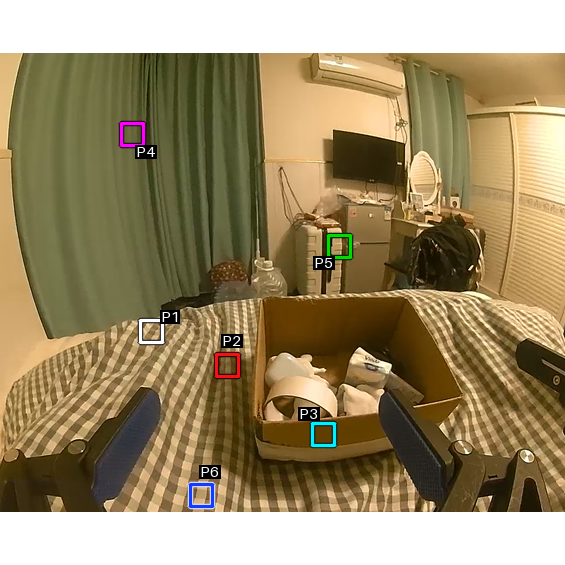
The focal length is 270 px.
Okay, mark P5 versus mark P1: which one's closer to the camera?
mark P1
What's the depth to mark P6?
17.2 centimeters
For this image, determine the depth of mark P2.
36.9 centimeters
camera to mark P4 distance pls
144.9 centimeters
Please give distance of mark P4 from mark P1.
178.7 centimeters
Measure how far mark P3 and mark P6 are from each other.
12.8 centimeters
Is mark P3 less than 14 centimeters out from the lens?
no
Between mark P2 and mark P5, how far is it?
167.9 centimeters
